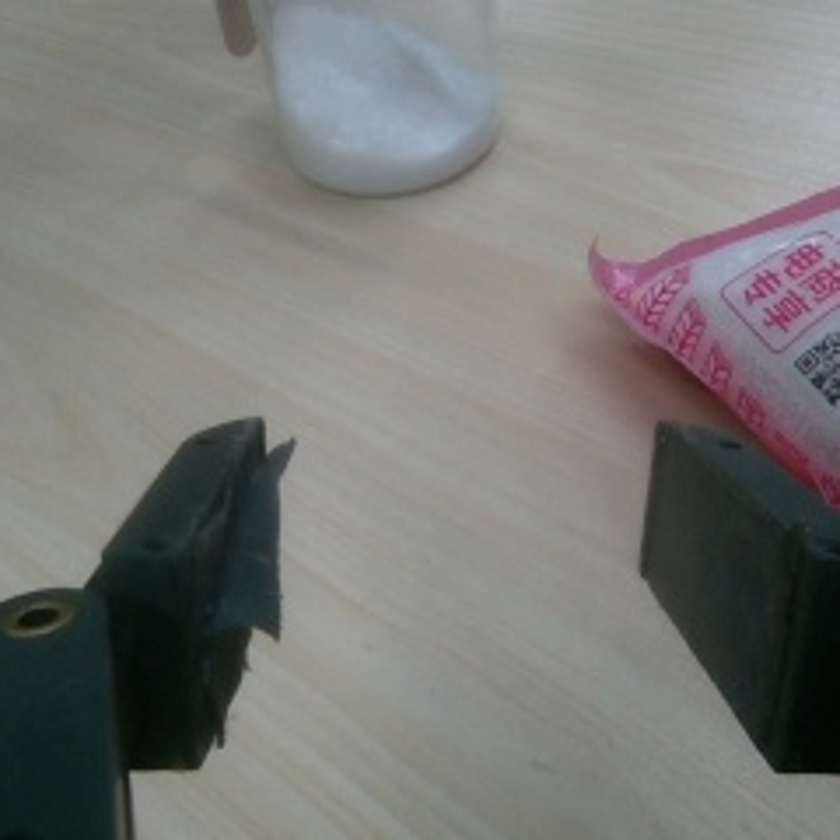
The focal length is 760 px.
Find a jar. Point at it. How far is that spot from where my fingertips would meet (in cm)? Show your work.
Where the fingertips would meet: pixel (445, 478), depth ≈ 11.2 cm
Jar: pixel (386, 85), depth ≈ 23.0 cm
Forward = object depth − fingertip depth = 23.0 − 11.2 = 11.8 cm
Right of the fingertips ≈ -0.8 cm
Down from the fingertips ≈ -11.1 cm
Straight-line distance = √(forward² + right² + down²) = √(11.8² + (-0.8)² + (-11.1)²) = 16.2 cm
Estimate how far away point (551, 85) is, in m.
0.294
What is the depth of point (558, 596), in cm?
16.1
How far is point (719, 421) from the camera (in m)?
0.185
